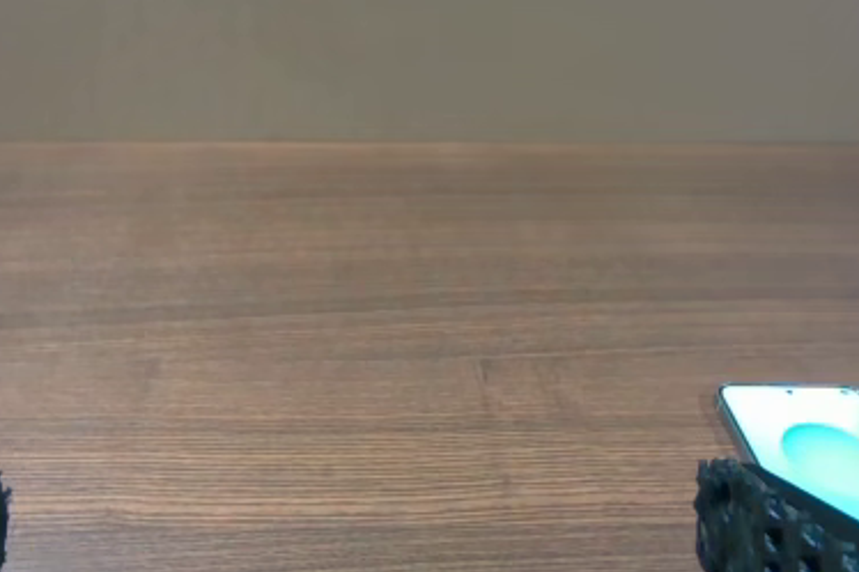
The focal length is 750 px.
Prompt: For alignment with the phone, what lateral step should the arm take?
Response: 20.1 cm to the right

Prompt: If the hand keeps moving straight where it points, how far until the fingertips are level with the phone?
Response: 18.9 cm

